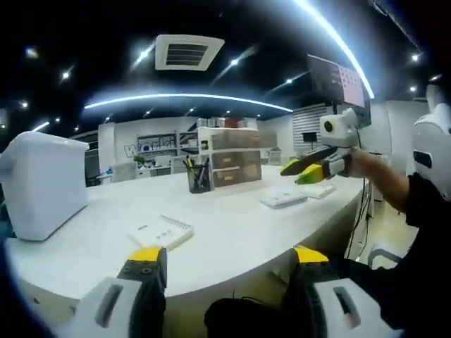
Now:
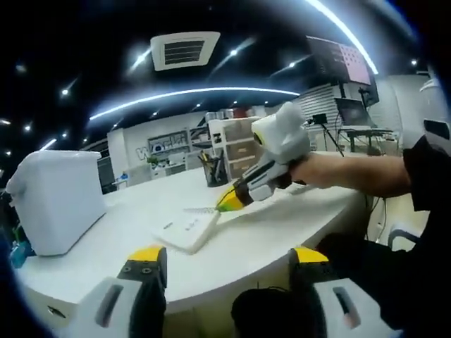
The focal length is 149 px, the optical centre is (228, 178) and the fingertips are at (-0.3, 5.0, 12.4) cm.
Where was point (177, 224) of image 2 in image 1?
[155, 225]
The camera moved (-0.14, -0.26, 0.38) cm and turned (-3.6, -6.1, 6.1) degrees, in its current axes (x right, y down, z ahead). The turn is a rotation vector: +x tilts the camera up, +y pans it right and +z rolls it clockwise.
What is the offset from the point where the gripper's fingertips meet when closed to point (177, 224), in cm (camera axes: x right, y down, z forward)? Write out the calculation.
In image 1: (155, 225)
Lens distortion: too large to triangulate
Estimated depth: about 25.3 cm
Right of the camera: about -9.4 cm
Down from the camera: about 8.3 cm
From the fingertips = (right, down, depth) - fingertips = (-9.4, 8.3, 25.3) - (-0.3, 5.0, 12.4) = (-9.1, 3.3, 12.9) cm
Would the fingertips close on that exact spot? no
